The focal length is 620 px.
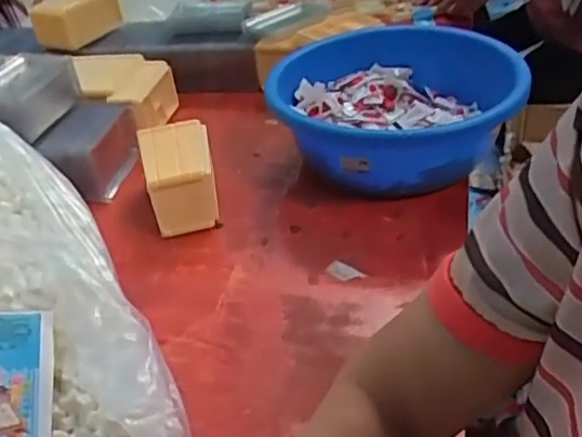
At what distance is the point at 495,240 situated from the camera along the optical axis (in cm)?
32.3

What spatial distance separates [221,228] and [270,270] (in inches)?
3.95

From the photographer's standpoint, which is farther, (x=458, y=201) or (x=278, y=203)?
(x=278, y=203)

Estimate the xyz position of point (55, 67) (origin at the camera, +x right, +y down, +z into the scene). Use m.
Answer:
(-0.326, -0.209, 0.862)

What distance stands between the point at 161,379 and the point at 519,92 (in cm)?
50.9

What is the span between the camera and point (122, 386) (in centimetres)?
48.7

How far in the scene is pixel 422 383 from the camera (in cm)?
36.1

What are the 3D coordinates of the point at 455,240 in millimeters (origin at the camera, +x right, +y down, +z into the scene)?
(186, 25, 700)

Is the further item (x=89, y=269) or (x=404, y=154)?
(x=404, y=154)

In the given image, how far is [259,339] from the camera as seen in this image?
23.96 inches

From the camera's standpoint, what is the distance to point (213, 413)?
21.29 inches

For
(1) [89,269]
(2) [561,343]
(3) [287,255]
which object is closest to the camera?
(2) [561,343]

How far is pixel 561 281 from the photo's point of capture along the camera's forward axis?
0.285 meters

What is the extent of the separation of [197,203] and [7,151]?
8.34 inches

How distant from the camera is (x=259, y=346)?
1.972 ft

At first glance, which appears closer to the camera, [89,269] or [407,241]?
[89,269]

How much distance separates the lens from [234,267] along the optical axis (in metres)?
0.696

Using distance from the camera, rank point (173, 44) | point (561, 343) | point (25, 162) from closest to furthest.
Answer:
point (561, 343), point (25, 162), point (173, 44)

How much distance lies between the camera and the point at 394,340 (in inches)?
14.79

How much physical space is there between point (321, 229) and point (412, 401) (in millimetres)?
390

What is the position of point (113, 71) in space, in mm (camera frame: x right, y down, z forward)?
(-293, -242, 1024)

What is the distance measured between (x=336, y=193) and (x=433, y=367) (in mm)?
429

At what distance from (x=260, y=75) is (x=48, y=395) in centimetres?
72.4
